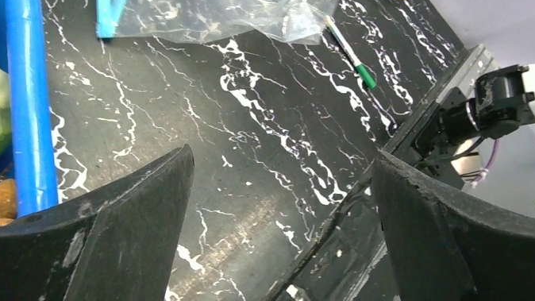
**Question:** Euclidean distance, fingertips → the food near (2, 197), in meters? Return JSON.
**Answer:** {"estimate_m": 0.187}

